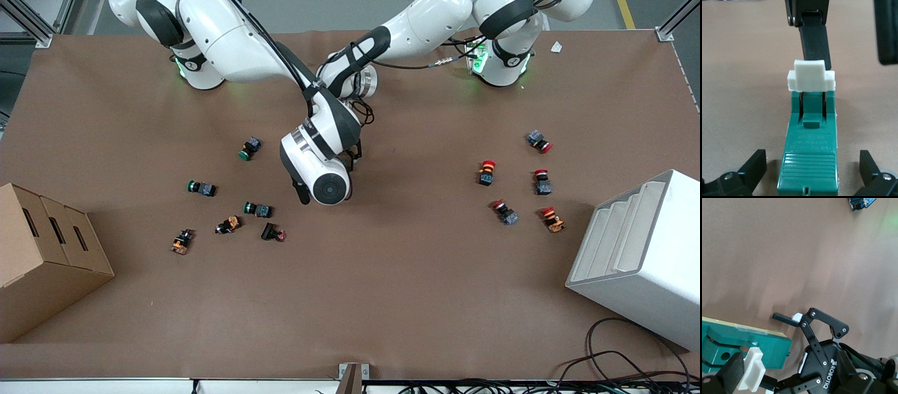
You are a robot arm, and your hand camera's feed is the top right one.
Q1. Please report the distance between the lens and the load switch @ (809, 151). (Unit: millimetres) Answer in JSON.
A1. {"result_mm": 124}

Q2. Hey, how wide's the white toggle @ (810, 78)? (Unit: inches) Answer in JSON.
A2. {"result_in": 1.1}

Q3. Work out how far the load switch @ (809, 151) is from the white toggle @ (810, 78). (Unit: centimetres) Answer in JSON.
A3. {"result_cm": 5.9}

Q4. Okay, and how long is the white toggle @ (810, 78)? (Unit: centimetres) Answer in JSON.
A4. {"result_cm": 4.0}

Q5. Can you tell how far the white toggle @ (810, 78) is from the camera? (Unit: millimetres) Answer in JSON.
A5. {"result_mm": 130}

